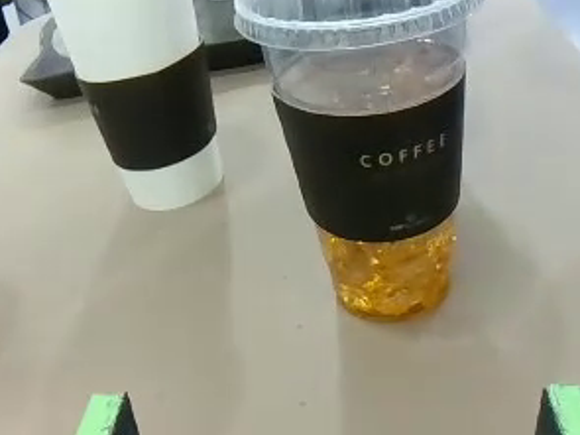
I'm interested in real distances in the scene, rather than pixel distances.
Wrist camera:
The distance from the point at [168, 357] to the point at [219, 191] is 5 in.
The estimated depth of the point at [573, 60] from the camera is 20 in.
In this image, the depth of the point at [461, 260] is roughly 13 in.
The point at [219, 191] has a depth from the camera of 17 in.
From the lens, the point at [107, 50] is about 14 in away.
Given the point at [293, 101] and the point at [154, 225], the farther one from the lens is the point at [154, 225].
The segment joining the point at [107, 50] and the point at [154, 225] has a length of 4 in.
